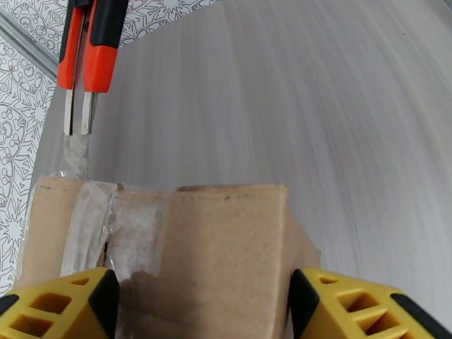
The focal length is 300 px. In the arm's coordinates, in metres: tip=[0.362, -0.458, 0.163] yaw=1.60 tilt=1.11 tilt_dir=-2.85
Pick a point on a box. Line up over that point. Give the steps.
Box: at (205, 254)
Going straight down, the gripper lands at: (207, 287)
Gap right in the picture ≈ 0.004 m
Gap up in the picture ≈ 0.010 m
Picture right, in the arm's axes = (cos(yaw), sin(yaw)) = (cos(1.60), sin(1.60)) = (-0.029, 1.000)
Picture up, in the arm's axes = (-sin(yaw), cos(yaw)) = (-1.000, -0.029)
Move = gap right * picture right + gap up * picture up = 0.004 * (-0.029, 1.000) + 0.010 * (-1.000, -0.029) = (-0.010, 0.004) m
Target = tip + move = (0.362, -0.458) + (-0.010, 0.004) = (0.352, -0.454) m
Length of the move = sqrt((-0.010)^2 + 0.004^2) = 0.011 m
Lined up before moving (within 0.02 m)? 0.011 < 0.02, so yes
